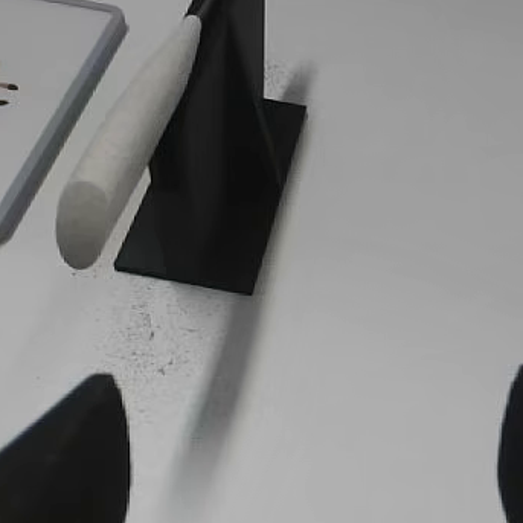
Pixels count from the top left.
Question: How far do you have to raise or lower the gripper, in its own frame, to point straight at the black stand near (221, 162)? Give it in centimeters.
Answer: 4.0 cm down

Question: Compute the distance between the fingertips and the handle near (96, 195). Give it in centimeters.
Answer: about 16.7 cm

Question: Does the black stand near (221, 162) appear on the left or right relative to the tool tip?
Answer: left

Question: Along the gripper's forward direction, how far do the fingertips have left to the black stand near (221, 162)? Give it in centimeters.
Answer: about 29.9 cm

